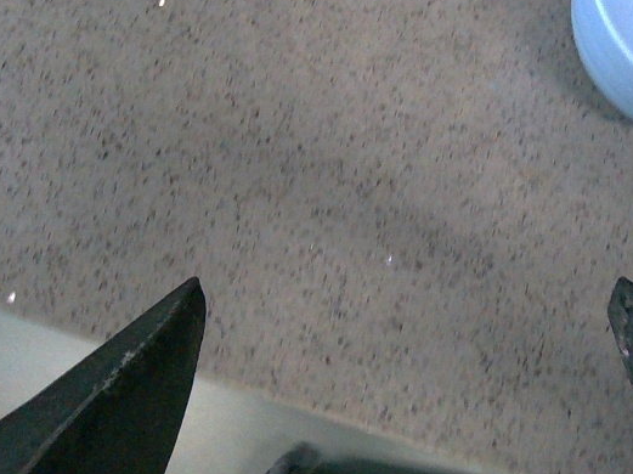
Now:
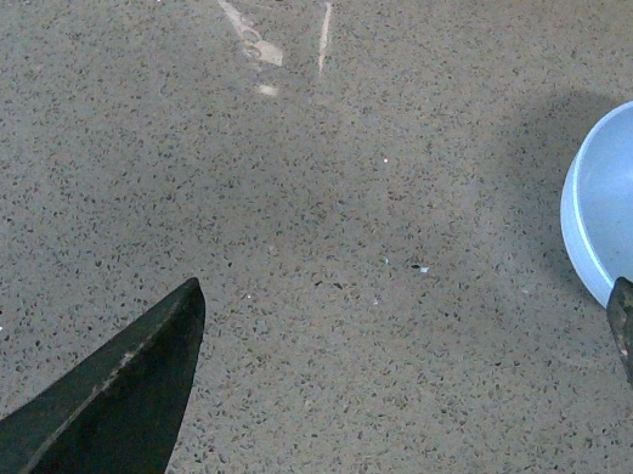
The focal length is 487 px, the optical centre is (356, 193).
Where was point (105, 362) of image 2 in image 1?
on the gripper
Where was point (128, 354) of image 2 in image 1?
on the gripper
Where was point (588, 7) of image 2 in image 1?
out of view
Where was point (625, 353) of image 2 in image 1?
on the gripper
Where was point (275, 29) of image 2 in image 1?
out of view
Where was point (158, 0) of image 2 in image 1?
out of view
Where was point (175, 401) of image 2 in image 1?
on the gripper
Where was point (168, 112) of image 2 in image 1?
out of view
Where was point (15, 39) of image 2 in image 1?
out of view
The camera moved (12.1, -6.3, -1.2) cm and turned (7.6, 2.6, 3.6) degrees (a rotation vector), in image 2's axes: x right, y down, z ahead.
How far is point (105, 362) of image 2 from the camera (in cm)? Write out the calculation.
In image 1: it moves with the camera, so can't triangulate
Depth ≈ 7.3 cm
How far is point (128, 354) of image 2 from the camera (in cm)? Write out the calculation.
In image 1: it moves with the camera, so can't triangulate
Depth ≈ 7.5 cm
